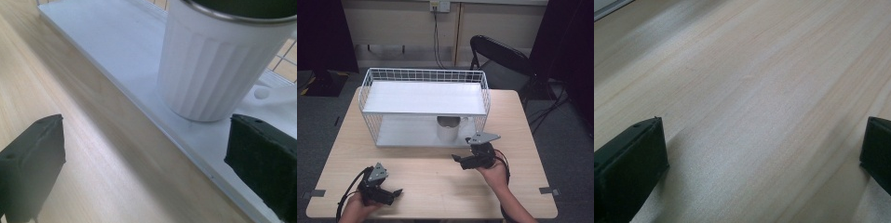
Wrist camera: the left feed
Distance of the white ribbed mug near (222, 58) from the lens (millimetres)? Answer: 141 mm
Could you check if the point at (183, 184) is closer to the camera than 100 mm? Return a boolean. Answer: False
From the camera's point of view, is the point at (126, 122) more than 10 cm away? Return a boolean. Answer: True
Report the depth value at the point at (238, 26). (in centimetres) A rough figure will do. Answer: 12 cm
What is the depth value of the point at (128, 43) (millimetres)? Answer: 271 mm
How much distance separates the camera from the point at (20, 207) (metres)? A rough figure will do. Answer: 0.06 m
